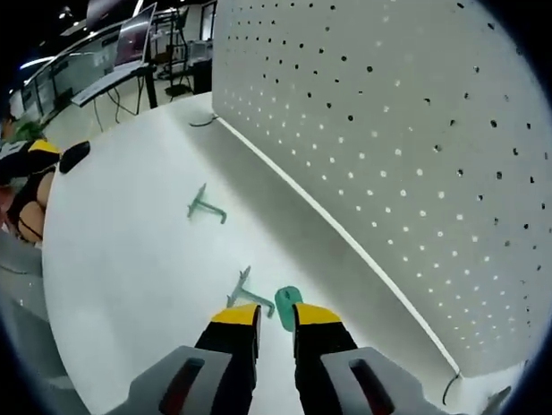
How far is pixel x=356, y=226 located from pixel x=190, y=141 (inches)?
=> As the crow flies, pixel x=356, y=226 to pixel x=190, y=141 is 11.6 in.
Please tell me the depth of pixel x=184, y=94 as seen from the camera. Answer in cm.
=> The camera sees pixel x=184, y=94 at a depth of 224.5 cm.
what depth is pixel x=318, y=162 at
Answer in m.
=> The camera is separated from pixel x=318, y=162 by 0.205 m.
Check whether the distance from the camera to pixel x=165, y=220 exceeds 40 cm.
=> no
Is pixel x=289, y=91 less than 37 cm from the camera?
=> yes
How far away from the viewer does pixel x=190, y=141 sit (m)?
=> Pixel x=190, y=141 has a depth from the camera of 0.295 m.
